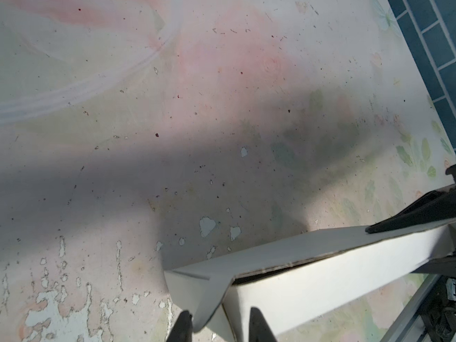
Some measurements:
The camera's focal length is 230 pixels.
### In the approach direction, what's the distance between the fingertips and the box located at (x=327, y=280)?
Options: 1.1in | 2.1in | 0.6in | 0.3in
1.1in

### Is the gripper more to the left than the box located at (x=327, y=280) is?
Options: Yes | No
Yes

